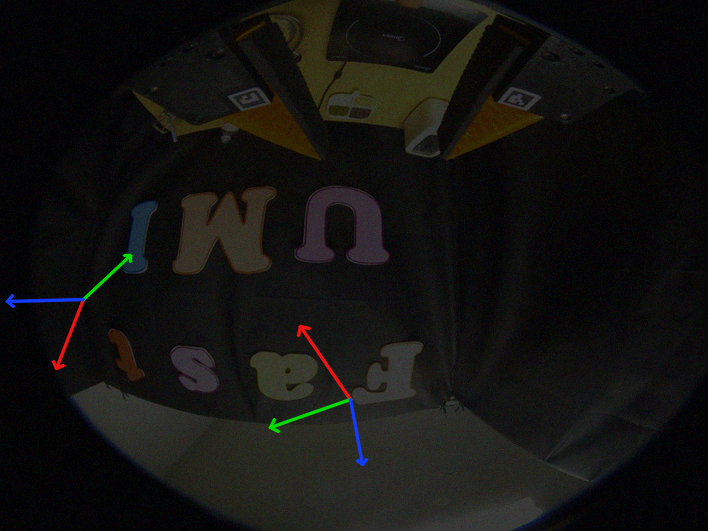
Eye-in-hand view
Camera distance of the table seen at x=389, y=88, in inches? 20.1 inches
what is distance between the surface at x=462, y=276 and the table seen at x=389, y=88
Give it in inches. 31.7 inches
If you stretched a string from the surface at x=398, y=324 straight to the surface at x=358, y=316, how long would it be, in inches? 6.1 inches
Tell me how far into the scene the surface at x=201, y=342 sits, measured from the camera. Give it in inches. 27.0 inches
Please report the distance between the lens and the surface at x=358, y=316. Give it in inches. 30.9 inches
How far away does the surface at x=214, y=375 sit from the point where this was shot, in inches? 28.4 inches
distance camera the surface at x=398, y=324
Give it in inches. 32.1 inches
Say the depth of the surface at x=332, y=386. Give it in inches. 32.3 inches
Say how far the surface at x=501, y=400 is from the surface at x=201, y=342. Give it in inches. 45.7 inches
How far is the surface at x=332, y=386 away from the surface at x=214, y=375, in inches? 19.1 inches
